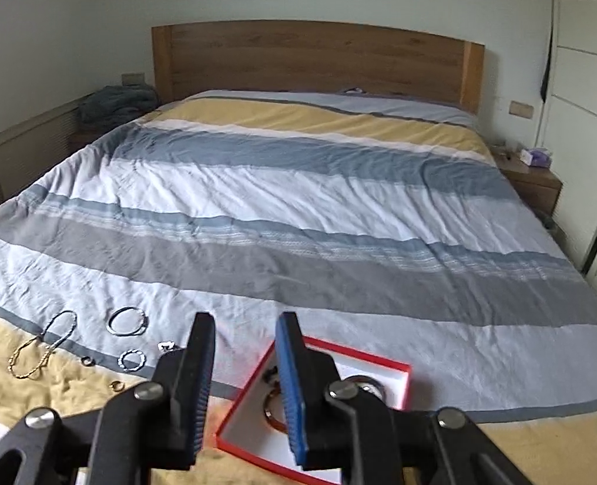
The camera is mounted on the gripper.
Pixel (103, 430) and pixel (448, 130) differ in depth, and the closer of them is pixel (103, 430).
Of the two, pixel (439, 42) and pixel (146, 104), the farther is pixel (146, 104).
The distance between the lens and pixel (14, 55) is 1158 mm.
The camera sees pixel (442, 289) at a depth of 662 mm.
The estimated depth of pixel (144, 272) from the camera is 658 mm.
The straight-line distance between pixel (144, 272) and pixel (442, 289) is 581 mm.
